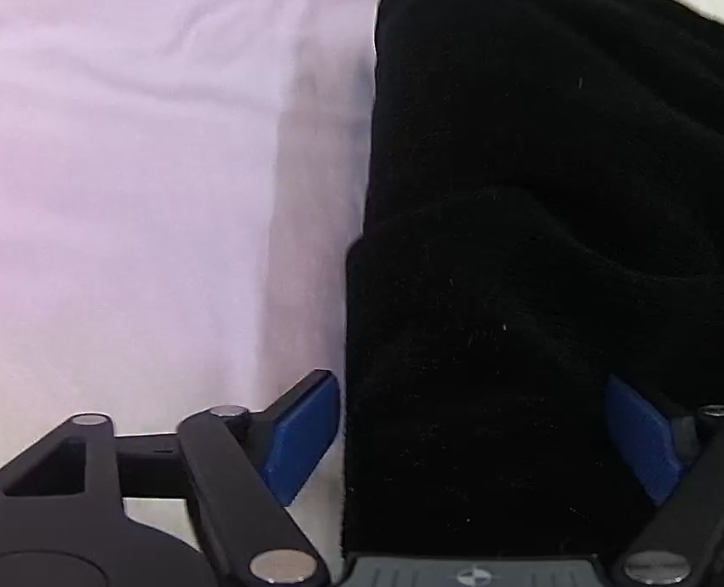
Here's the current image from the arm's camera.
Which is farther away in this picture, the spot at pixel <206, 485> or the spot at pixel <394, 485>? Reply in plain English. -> When the spot at pixel <206, 485> and the spot at pixel <394, 485> are compared by camera distance, the farther is the spot at pixel <394, 485>.
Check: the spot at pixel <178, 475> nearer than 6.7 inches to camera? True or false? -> True
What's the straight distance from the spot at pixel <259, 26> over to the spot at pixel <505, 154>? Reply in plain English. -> Measured in 3D, the distance from the spot at pixel <259, 26> to the spot at pixel <505, 154> is 6.1 inches.
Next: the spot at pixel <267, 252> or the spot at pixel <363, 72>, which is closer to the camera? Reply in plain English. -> Looking at the spot at pixel <267, 252> and the spot at pixel <363, 72>, the camera sits closer to the spot at pixel <267, 252>.
